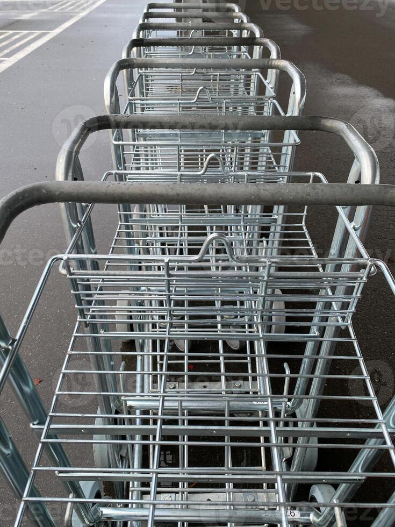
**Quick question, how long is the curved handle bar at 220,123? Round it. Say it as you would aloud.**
Fifty-two centimetres

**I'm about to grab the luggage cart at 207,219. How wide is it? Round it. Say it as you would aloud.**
Forty-nine centimetres

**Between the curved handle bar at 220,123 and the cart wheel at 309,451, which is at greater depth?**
The cart wheel

